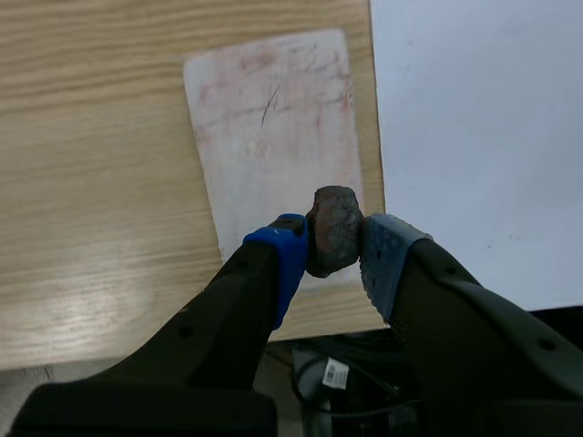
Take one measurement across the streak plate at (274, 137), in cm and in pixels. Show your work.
Physical span ≈ 6.4 cm
Opposite edges: (200, 158), (355, 128)
Span in the image = √((355 − 200)² + (158 − 128)²) = 158 px
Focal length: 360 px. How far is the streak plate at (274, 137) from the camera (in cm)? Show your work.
Distance = focal length × physical span / span in the image = 360 × 6.4 / 158 = 14.6 cm
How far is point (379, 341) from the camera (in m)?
0.352
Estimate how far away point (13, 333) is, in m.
0.176
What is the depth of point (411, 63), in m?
0.147
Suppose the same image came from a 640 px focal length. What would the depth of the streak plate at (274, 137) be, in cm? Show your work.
Distance = focal length × physical span / span in the image = 640 × 6.4 / 158 = 25.9 cm
